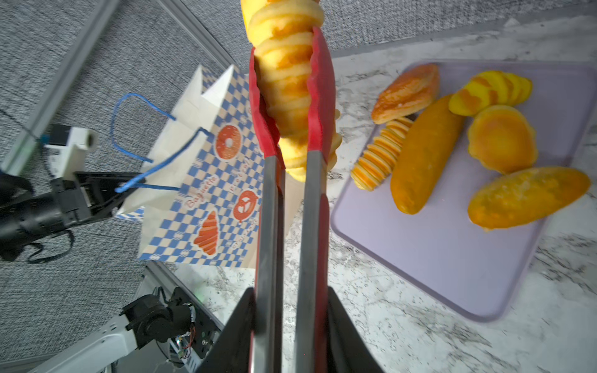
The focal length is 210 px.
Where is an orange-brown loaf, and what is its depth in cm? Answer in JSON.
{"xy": [411, 94], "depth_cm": 38.1}
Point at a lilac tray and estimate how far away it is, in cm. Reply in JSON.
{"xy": [467, 266], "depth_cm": 30.3}
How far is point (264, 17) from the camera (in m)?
0.102
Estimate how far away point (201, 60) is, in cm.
80.4
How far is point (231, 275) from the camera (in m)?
0.532
